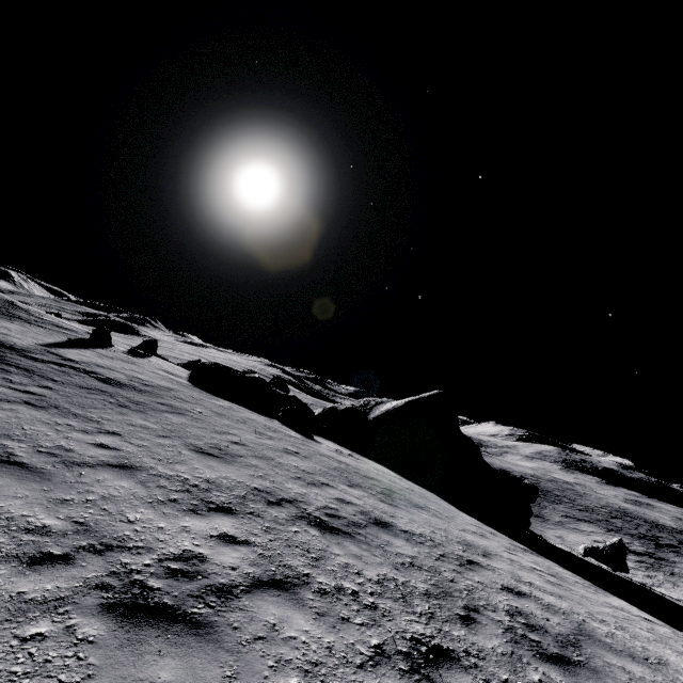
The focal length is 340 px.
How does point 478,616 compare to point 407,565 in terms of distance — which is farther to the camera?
point 407,565

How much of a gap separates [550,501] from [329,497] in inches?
2184

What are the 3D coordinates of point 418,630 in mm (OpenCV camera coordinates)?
(1075, 4012, 4746)

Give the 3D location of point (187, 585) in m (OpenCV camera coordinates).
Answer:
(-1.88, 2.97, 4.16)

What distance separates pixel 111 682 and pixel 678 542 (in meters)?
68.2

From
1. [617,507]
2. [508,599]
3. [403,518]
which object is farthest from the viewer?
[617,507]

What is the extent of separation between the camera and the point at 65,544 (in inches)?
165

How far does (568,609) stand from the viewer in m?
7.02

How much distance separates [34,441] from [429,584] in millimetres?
8024

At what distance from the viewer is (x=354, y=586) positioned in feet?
17.4

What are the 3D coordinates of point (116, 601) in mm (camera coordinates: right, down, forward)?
(-2374, 2747, 3609)

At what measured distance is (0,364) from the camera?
37.8 ft

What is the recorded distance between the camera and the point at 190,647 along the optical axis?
335 cm

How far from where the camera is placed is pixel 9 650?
111 inches

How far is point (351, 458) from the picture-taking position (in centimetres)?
1650

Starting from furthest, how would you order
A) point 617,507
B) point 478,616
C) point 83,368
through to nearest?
point 617,507
point 83,368
point 478,616

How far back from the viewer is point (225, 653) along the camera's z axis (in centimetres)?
339

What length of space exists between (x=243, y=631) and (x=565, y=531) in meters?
48.8

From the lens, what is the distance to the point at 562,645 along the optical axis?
18.3 feet

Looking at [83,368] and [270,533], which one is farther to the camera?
[83,368]

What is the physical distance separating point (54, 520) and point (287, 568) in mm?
3266

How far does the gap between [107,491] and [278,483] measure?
390 centimetres

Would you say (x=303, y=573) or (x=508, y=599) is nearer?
(x=303, y=573)
